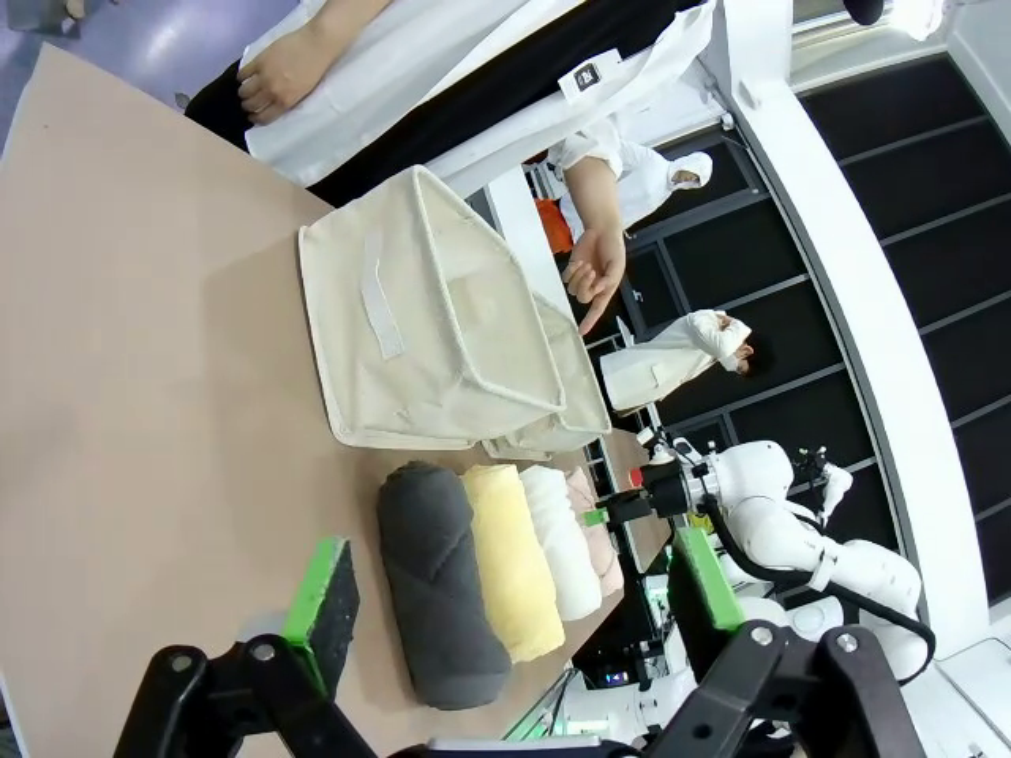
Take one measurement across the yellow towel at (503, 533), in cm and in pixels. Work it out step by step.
Real span ≈ 21.1 cm
Opposite edges: (487, 466), (535, 658)
Apparent span = √((535 − 487)² + (658 − 466)²) = 198 px
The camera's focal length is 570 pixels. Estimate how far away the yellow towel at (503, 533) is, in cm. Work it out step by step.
Distance from the camera = focal length × real span ÷ apparent span = 570 × 21.1 ÷ 198 = 60.7 cm
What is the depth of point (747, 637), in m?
0.098
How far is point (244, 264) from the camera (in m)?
0.428
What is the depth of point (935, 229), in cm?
325.6
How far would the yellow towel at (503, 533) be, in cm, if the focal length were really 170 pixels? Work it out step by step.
Distance from the camera = focal length × real span ÷ apparent span = 170 × 21.1 ÷ 198 = 18.1 cm
